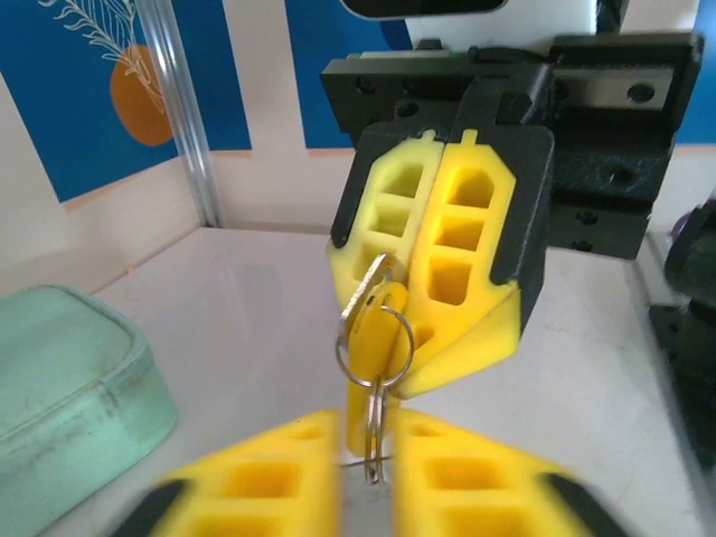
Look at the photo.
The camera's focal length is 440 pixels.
Let me know the depth of the point at (620, 394).
[1] 375 mm
[2] 174 mm
[3] 806 mm
[1]
Let me know the depth of the point at (405, 422).
[1] 83 mm
[2] 41 mm
[3] 343 mm
[4] 169 mm
[1]
Let me know the depth of the point at (308, 39).
[1] 330 mm
[2] 159 mm
[3] 682 mm
[3]
Let me know the depth of the point at (451, 111).
[1] 119 mm
[2] 208 mm
[1]
Let me know the depth of the point at (534, 453).
[1] 75 mm
[2] 333 mm
[3] 158 mm
[4] 36 mm
[2]
